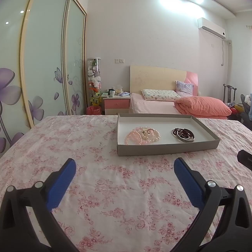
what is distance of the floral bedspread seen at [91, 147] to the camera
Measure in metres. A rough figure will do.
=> 0.3 m
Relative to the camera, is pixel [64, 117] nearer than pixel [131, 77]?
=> yes
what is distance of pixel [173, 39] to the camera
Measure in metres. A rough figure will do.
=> 1.8 m
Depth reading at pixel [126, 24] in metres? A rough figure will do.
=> 1.7 m
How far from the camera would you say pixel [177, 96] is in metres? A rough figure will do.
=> 1.9 m
